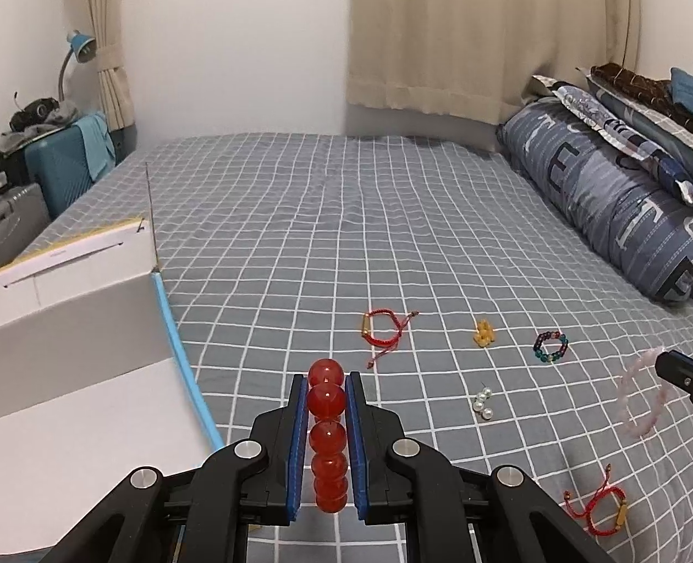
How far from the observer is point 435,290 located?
0.520 meters

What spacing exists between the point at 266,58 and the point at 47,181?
0.834 m

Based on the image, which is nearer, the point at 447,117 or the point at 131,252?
the point at 131,252

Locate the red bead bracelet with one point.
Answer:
(328, 440)

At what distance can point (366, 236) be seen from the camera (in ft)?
2.169

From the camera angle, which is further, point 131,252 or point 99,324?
point 131,252

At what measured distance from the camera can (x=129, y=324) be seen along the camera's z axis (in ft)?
0.986

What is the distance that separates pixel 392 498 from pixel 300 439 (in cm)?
3.2

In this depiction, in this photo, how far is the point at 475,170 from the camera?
40.17 inches

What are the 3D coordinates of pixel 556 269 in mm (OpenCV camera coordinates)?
(444, -33, 614)

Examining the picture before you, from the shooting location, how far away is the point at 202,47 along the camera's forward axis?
92.7cm

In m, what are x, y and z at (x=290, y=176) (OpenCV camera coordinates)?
(-0.156, -0.301, 0.920)

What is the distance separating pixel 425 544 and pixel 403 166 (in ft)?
3.436

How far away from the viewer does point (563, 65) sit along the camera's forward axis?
873mm

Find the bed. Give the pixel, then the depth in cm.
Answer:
(328, 220), 71.4 cm

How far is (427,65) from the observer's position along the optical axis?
35.31 inches

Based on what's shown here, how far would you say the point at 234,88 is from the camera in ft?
3.407

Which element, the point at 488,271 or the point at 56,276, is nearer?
the point at 56,276

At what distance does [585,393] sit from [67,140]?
139.8 centimetres
